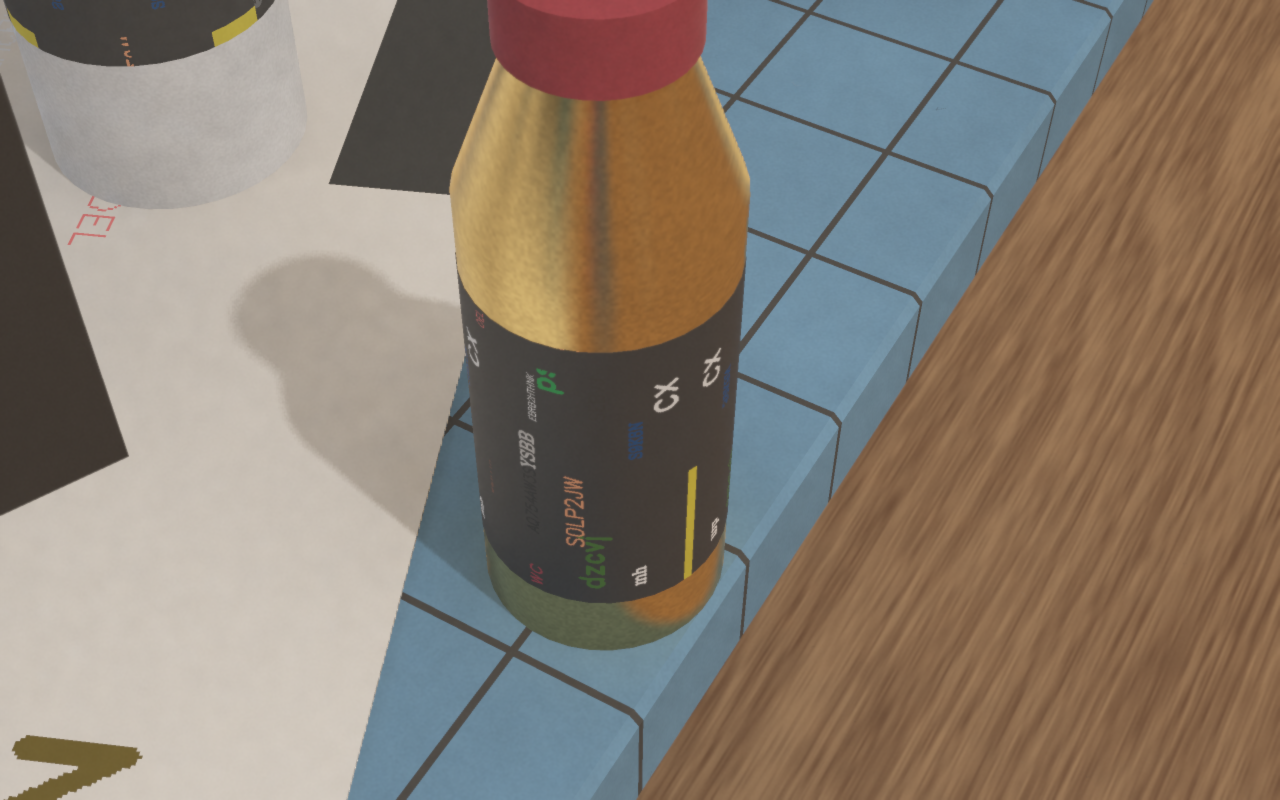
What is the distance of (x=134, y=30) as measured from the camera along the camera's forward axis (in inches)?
13.86

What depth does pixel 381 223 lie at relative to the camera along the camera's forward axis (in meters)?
0.386

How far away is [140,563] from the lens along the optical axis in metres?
0.322

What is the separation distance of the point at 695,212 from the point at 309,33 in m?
0.222

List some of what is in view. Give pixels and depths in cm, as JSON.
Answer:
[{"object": "bottle", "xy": [601, 315], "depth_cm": 24.6}]

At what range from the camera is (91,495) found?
33.3 centimetres

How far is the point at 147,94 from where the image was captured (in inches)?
14.34

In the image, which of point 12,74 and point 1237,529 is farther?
point 1237,529

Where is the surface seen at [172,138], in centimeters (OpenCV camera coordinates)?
(-10.2, -5.7, 37.4)

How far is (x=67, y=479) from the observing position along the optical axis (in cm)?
17.7

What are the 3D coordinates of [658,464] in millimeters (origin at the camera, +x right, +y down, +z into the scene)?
(3, 10, 274)

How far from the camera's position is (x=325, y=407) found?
1.143ft

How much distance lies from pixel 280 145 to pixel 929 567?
918 millimetres

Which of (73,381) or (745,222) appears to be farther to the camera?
(745,222)

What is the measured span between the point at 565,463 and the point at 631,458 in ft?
0.035

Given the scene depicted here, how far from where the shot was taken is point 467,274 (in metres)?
0.257

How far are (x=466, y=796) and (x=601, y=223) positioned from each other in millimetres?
109

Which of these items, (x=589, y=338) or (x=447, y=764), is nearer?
(x=589, y=338)
